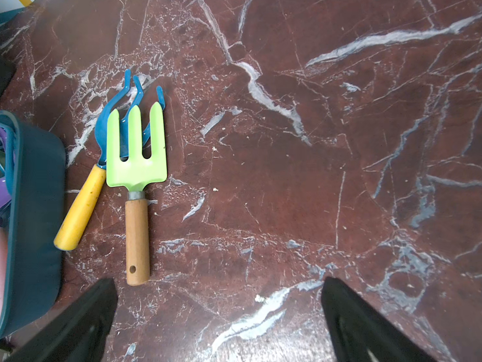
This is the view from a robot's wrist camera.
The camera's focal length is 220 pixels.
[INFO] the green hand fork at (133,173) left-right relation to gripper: Left
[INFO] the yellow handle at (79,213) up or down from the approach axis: Down
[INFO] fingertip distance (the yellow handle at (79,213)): 23.2 cm
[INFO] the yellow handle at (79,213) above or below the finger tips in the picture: Above
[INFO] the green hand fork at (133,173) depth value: 24.9 cm
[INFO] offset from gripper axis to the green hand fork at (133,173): Left by 9.7 cm / down by 3.2 cm
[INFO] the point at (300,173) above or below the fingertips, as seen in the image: Above
